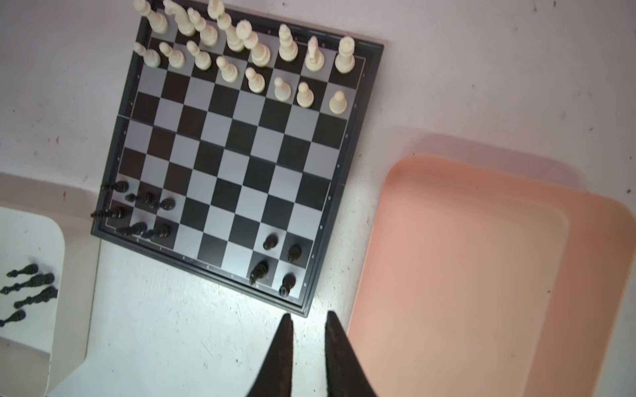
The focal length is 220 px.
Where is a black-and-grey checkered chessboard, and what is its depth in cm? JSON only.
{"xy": [248, 157], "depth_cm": 22.0}
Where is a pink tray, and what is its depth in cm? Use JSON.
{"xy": [498, 262], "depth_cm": 21.0}
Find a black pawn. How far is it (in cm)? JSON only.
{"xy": [290, 279], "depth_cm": 21.2}
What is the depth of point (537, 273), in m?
0.206
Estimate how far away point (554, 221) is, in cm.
20.3
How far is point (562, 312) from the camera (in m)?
0.196
